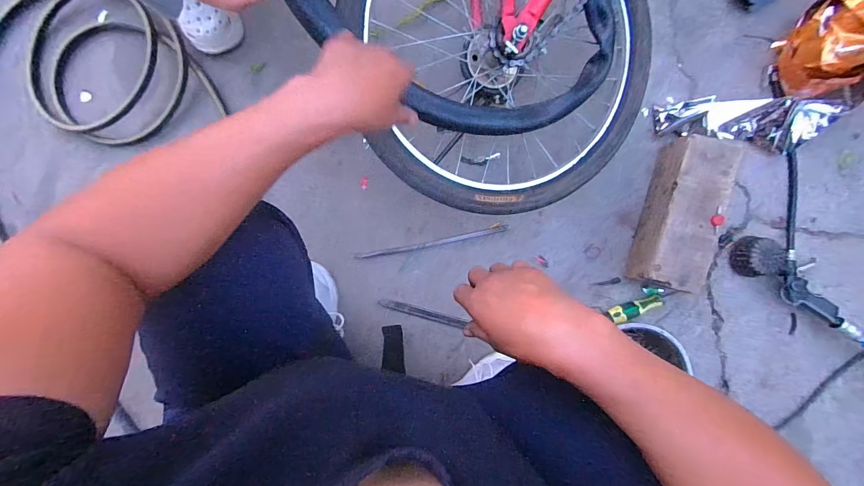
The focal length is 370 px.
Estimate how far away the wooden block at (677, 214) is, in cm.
62.8
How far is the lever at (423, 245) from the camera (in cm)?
71.2
